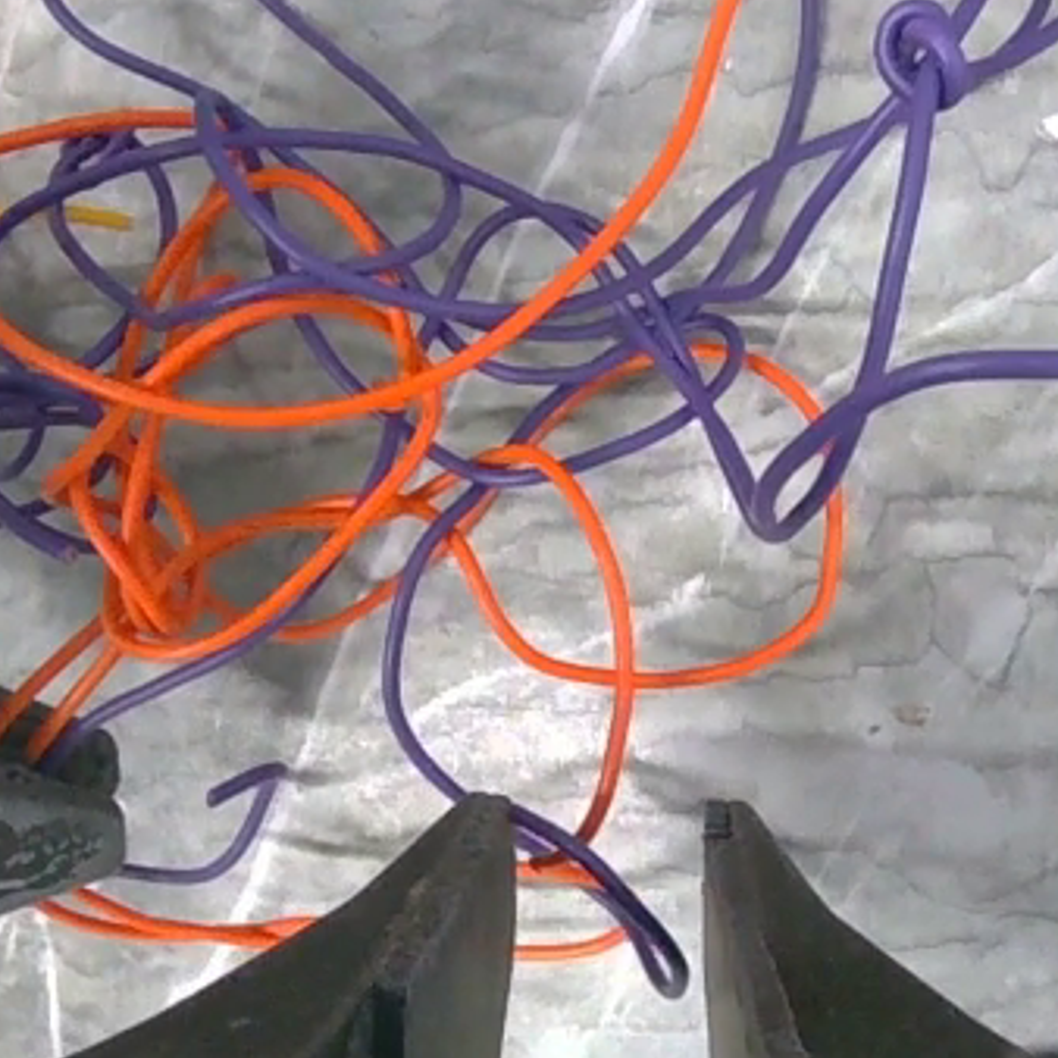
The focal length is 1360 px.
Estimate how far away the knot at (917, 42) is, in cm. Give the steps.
True size ~ 1.2 cm
Opposite edges: (905, 0), (938, 108)
Apparent size = sqrt((938 - 905)**2 + (108 - 0)**2) = 113 px
Depth = focal length * true size / apparent size = 1360 * 1.2 / 113 = 14.4 cm
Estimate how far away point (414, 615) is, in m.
0.18
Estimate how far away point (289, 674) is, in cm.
18.8
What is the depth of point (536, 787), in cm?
18.3
